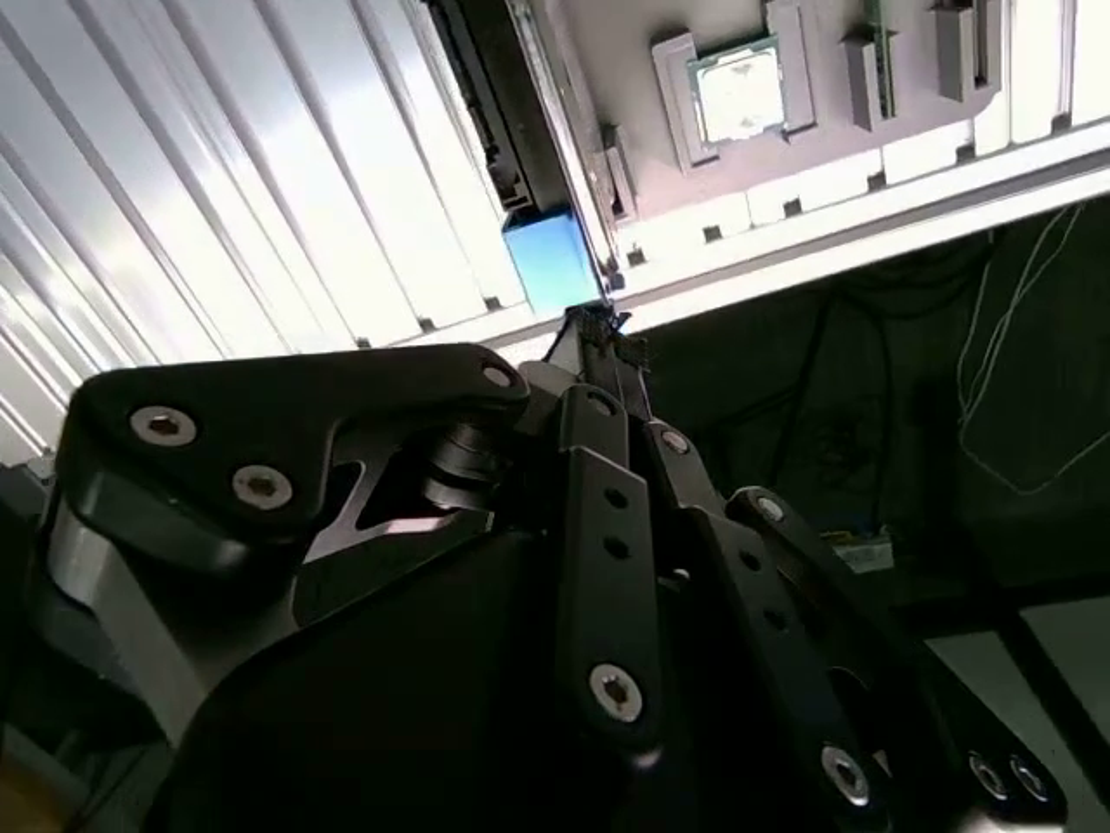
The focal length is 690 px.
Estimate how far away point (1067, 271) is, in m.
1.18
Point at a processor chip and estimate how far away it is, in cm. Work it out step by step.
Position in the image: (737, 82)
Edge pixels: (731, 49), (746, 138)
Apparent span = √((746 - 731)² + (138 - 49)²) = 90 px
Physical span ≈ 3.6 cm
Depth = focal length · physical span / apparent span = 690 · 3.6 / 90 = 27.6 cm
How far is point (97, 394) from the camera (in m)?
0.07
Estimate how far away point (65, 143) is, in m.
0.33
